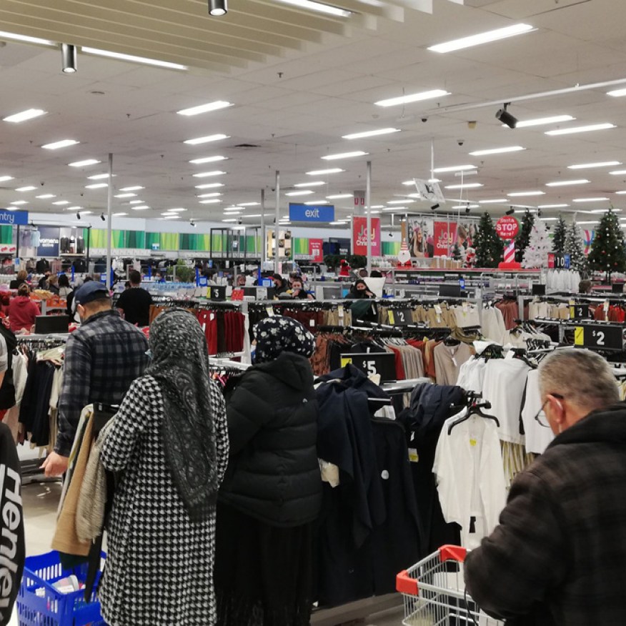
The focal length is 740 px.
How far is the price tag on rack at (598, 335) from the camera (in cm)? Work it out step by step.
Endpoints: (573, 336), (623, 338)
Actual size ≈ 33.3 cm
Apparent size = √((623 − 573)² + (338 − 336)²) = 50 px
Depth = focal length × actual size / apparent size = 740 × 33.3 / 50 = 492.8 cm
